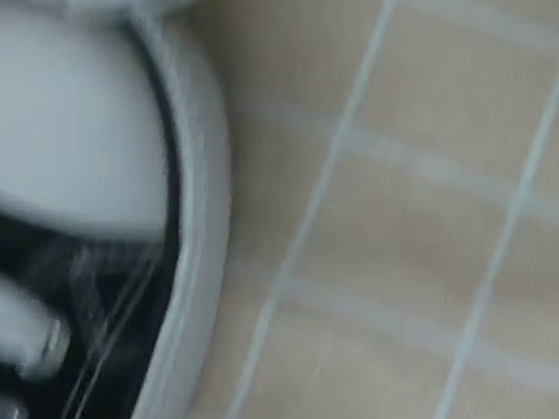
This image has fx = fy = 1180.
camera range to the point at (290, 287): 29.9 cm
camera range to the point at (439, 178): 29.7 cm
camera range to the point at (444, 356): 28.9 cm
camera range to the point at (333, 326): 29.5 cm
